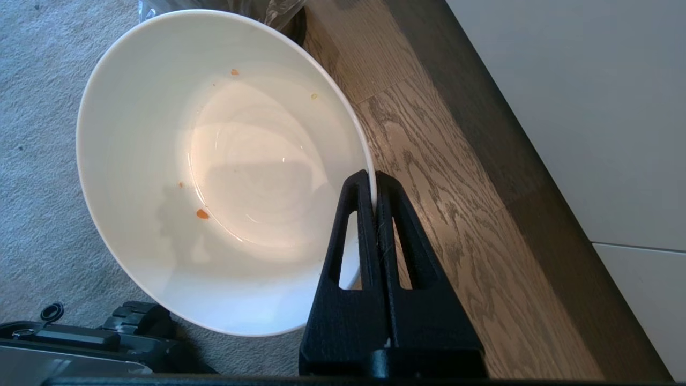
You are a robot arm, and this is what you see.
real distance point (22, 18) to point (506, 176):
993 millimeters
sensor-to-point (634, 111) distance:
357 millimeters
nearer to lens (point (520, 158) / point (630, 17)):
point (630, 17)
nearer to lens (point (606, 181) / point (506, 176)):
point (606, 181)
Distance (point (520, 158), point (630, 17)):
366 millimeters
